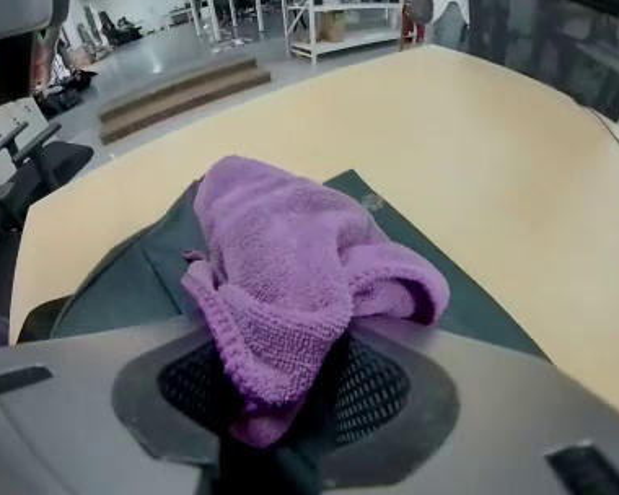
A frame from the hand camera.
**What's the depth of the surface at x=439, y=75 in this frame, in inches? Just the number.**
15.2

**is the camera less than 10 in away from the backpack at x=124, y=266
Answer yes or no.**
yes

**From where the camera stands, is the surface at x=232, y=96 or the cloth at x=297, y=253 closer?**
cloth at x=297, y=253

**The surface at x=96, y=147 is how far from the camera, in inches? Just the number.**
68.5

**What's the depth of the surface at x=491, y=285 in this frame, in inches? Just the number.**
6.8

